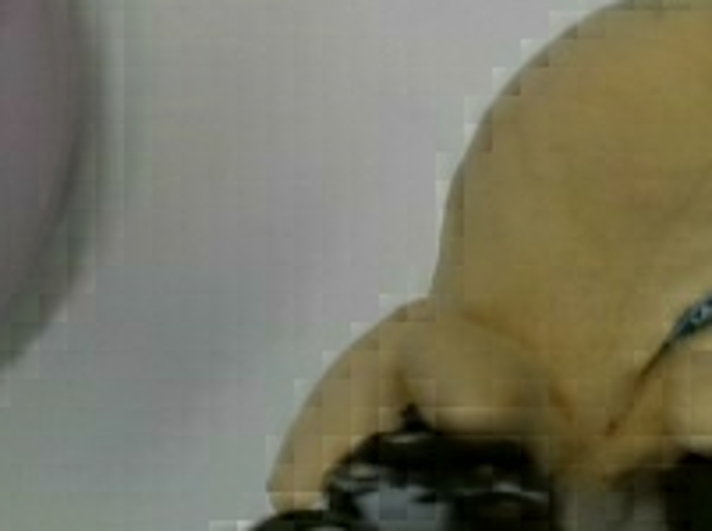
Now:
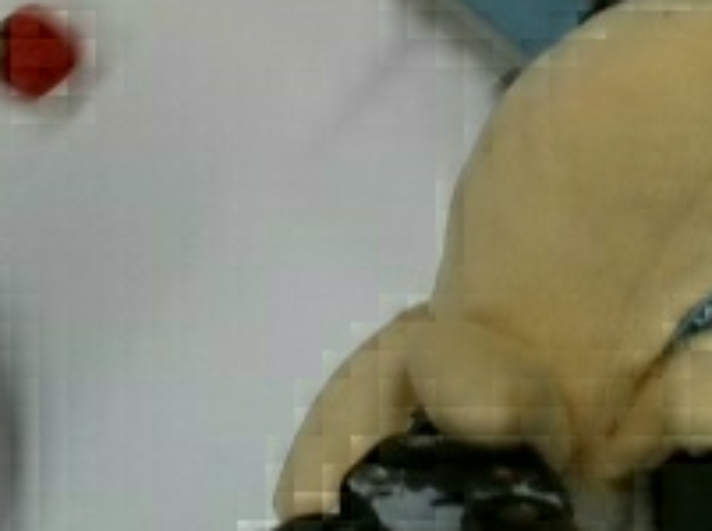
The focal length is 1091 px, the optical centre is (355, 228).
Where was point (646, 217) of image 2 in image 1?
moved
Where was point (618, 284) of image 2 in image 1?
moved
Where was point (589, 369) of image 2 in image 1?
moved
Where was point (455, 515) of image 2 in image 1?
on the gripper
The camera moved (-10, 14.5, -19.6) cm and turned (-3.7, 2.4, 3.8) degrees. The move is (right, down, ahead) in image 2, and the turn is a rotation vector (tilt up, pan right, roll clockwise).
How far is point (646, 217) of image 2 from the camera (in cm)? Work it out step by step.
Same point in image 1: it moved, so can't triangulate
Depth by eye ≈ 15.1 cm
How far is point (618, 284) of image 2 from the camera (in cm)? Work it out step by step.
Same point in image 1: it moved, so can't triangulate
Depth by eye ≈ 15.1 cm
